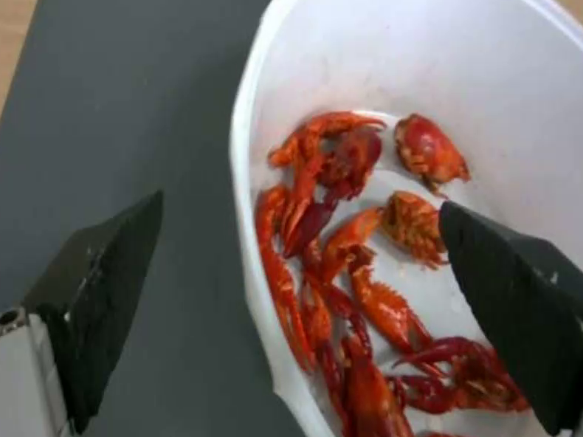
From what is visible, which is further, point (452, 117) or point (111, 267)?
point (452, 117)

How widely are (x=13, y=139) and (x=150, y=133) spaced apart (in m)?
0.087

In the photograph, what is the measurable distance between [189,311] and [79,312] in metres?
0.139

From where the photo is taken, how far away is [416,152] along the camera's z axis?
9.45 inches

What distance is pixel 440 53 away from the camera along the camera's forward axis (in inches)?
9.71

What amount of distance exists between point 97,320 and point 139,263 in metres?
0.024

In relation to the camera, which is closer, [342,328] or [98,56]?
[342,328]

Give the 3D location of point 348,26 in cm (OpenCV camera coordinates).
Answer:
(3.7, -9.2, 23.1)

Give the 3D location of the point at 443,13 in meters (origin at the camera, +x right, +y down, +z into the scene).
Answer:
(0.098, -0.099, 0.235)

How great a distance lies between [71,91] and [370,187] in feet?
0.719

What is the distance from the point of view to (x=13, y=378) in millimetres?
64

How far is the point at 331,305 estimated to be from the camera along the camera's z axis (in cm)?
20.4

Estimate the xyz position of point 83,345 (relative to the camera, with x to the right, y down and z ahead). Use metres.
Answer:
(-0.049, 0.022, 0.081)

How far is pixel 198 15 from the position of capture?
1.008 feet

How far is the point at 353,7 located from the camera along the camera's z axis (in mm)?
226

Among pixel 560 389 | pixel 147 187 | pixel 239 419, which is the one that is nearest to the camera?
pixel 560 389

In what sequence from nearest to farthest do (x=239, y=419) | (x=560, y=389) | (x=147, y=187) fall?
1. (x=560, y=389)
2. (x=239, y=419)
3. (x=147, y=187)

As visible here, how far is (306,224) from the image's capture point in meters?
0.214

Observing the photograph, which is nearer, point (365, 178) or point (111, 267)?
point (111, 267)

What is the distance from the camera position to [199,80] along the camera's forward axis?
281 millimetres

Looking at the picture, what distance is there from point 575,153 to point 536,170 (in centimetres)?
2.0

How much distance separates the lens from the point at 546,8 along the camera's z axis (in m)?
0.218

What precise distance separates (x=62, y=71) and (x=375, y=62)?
0.227 meters
